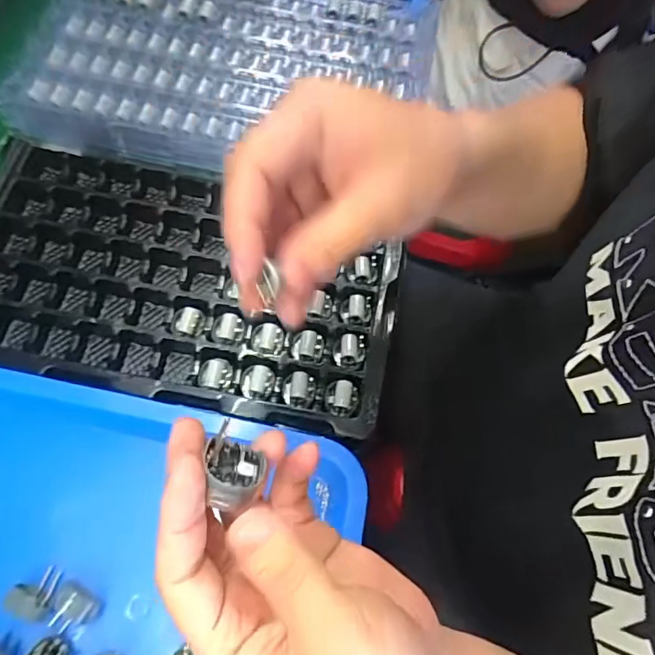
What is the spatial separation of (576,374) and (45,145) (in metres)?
0.464

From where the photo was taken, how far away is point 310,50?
0.476 m

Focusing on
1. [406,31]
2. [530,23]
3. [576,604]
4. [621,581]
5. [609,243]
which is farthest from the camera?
[530,23]

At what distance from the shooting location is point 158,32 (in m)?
0.468

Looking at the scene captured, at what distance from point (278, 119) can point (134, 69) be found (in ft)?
1.098

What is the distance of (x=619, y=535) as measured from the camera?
0.251 metres

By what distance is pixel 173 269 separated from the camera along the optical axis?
1.407ft

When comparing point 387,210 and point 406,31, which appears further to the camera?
point 406,31

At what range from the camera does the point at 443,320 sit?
540 mm

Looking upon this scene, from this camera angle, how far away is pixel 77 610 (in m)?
0.308

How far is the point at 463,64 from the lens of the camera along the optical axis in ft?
2.726

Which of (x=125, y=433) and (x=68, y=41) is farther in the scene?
(x=68, y=41)

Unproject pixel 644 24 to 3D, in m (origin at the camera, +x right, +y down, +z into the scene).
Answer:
(0.463, -0.443, 0.745)

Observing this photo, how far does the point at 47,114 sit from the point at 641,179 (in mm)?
459

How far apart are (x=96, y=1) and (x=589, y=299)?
0.512 m

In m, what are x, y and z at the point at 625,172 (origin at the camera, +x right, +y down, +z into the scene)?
(0.190, -0.099, 0.325)

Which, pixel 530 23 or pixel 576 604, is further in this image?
pixel 530 23

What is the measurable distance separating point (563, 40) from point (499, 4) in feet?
0.350

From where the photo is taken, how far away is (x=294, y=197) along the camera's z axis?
0.237m

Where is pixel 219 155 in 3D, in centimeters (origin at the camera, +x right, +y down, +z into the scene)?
(-9.5, -15.1, 43.1)

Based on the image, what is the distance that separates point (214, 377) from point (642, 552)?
27.9 cm

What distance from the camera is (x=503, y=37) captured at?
0.742 m

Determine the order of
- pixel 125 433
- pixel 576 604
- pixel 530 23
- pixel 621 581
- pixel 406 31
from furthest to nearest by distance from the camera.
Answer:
pixel 530 23 > pixel 406 31 > pixel 125 433 > pixel 576 604 > pixel 621 581
